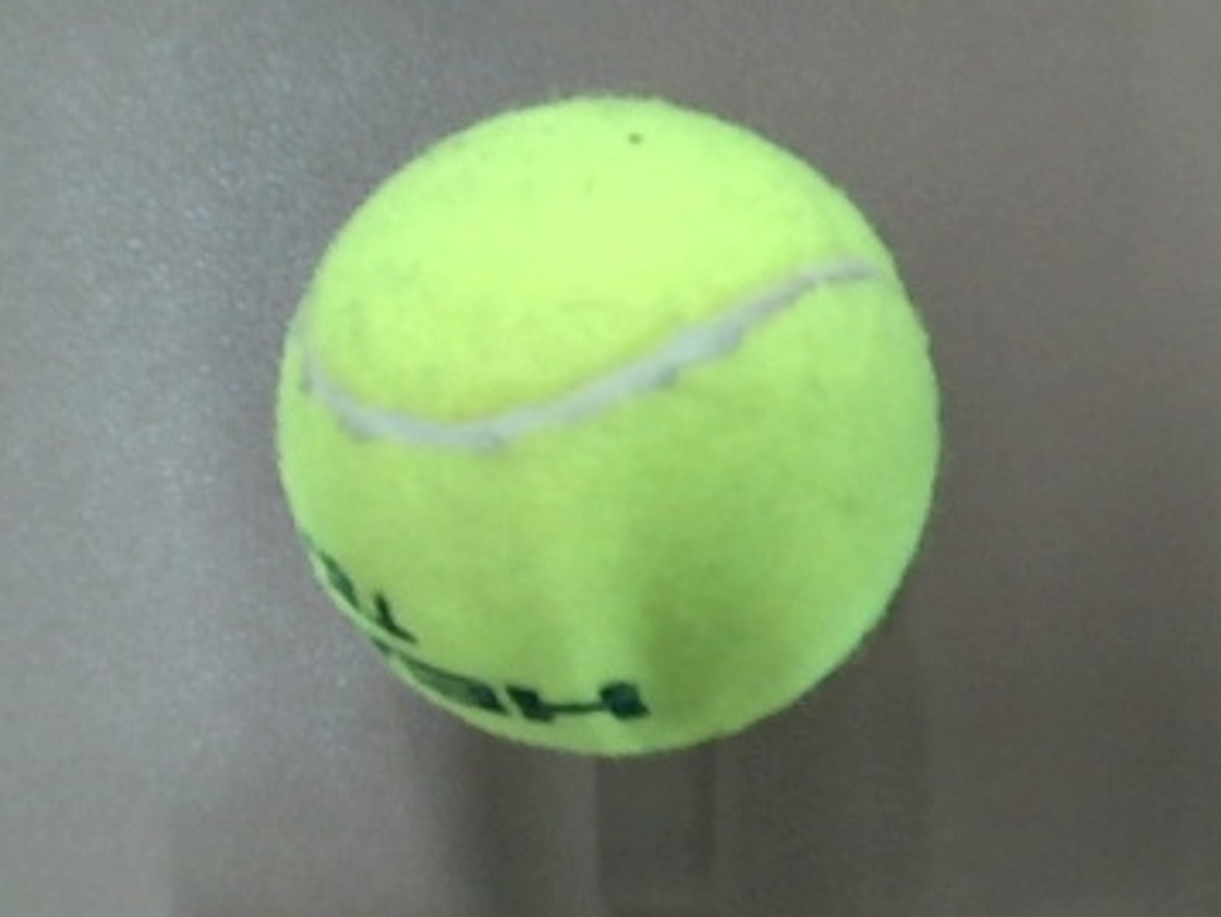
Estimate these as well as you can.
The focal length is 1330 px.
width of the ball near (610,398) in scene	59 millimeters
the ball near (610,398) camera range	104 millimeters
